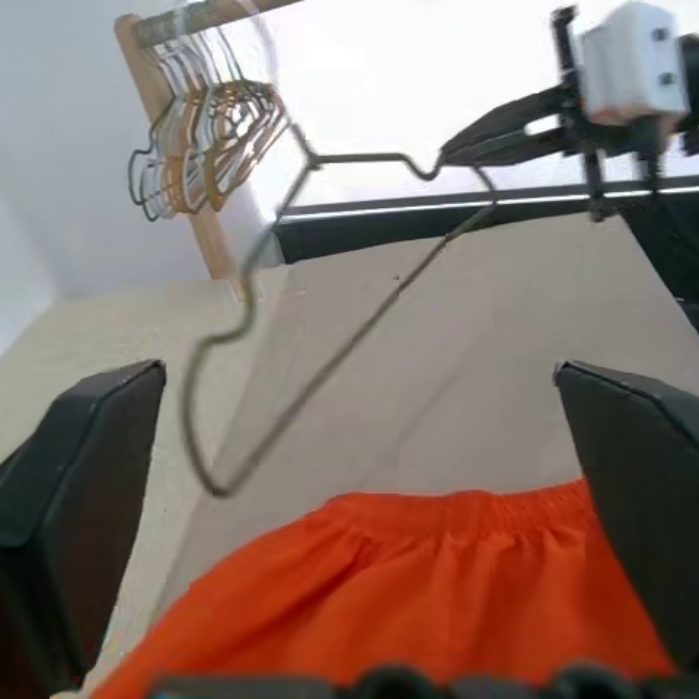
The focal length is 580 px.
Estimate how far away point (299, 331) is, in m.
0.630
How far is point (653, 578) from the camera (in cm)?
7.8
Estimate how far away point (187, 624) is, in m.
0.319
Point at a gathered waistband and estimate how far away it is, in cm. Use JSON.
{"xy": [469, 513], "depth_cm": 35.8}
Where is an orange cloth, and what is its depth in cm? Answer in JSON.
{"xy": [462, 583], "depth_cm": 32.3}
